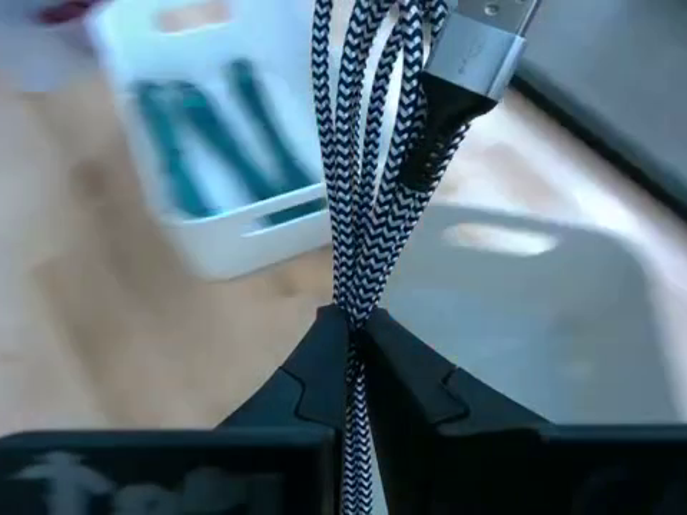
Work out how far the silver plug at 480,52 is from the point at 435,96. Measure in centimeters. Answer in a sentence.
The distance from the silver plug at 480,52 to the point at 435,96 is 1.0cm.
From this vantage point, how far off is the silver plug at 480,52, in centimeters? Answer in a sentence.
In camera coordinates, the silver plug at 480,52 has a depth of 7.9cm.
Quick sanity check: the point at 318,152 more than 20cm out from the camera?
Yep.
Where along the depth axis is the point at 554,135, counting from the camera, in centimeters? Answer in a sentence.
The depth of the point at 554,135 is 41.0cm.
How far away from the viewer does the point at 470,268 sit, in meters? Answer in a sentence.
The range from the camera to the point at 470,268 is 0.284m.
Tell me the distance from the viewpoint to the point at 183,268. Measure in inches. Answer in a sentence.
From where the picture was taken, the point at 183,268 is about 11.8in away.
